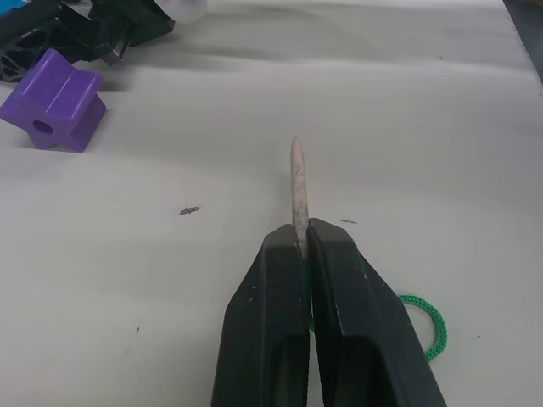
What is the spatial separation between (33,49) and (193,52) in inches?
2.97

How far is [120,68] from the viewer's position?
18.0 cm

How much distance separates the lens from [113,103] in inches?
6.51

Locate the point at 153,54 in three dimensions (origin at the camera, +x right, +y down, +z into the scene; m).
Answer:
(-0.067, -0.083, 0.186)

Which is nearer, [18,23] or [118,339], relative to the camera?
[118,339]

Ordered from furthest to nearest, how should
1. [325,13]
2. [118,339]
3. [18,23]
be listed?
[325,13] → [18,23] → [118,339]

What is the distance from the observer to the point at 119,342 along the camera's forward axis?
0.096m

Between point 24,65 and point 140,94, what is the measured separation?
0.053 metres

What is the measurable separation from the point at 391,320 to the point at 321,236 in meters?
0.025

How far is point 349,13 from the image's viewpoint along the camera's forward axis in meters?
0.211

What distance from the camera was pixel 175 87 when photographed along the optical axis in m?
0.169

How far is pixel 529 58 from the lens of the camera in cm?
18.8

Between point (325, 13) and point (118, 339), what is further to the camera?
point (325, 13)

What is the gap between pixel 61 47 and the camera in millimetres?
155

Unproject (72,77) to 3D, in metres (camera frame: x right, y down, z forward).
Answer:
(-0.084, -0.053, 0.139)

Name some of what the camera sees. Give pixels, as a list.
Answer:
- lace (298,191)

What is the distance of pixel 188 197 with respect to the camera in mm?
127

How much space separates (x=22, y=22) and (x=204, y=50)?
0.083 meters
